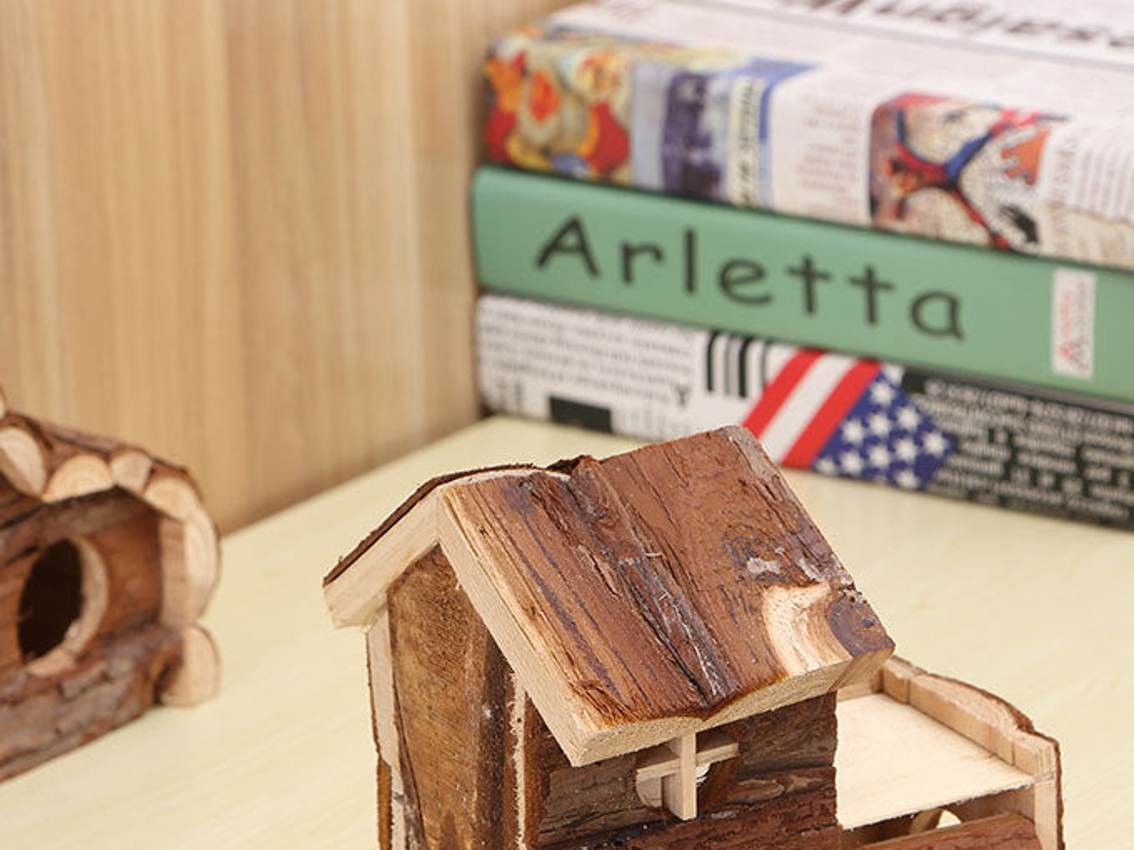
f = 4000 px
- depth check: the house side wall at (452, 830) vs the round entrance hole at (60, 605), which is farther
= round entrance hole
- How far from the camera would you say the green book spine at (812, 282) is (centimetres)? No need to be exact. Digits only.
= 128
